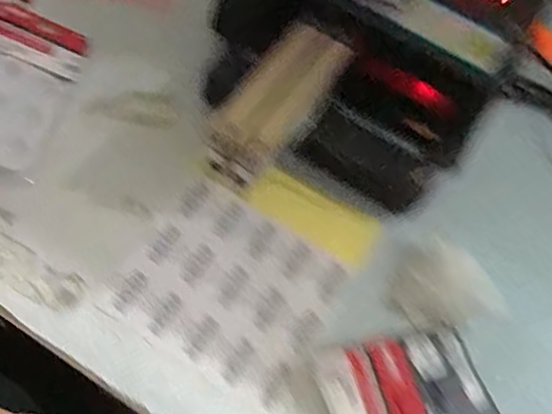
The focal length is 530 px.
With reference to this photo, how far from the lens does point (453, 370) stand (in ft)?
1.625

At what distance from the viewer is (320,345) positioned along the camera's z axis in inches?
19.78

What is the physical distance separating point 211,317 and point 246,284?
0.049 metres

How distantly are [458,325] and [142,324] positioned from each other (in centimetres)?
29.3

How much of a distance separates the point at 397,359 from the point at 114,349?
9.87 inches

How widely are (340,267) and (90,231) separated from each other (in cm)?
25.2

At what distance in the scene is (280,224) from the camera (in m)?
0.550

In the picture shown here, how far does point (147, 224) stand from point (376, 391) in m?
0.259

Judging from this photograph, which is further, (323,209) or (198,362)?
(323,209)

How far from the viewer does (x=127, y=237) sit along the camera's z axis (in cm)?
50.0

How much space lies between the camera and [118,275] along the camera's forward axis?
1.582ft

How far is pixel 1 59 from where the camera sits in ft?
1.728

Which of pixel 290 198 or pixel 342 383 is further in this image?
pixel 290 198

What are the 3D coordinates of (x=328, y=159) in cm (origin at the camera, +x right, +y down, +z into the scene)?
(5.0, -4.9, 57.6)

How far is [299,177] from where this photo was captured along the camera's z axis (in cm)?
56.7

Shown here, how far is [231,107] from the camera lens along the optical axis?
1.532ft

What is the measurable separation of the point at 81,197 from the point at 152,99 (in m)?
0.146

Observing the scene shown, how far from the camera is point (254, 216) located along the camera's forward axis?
1.784 ft

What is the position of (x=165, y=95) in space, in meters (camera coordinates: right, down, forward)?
(-0.126, -0.125, 0.590)

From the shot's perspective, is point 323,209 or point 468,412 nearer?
point 468,412

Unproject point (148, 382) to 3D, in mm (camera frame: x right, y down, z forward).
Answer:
(-113, 157, 449)
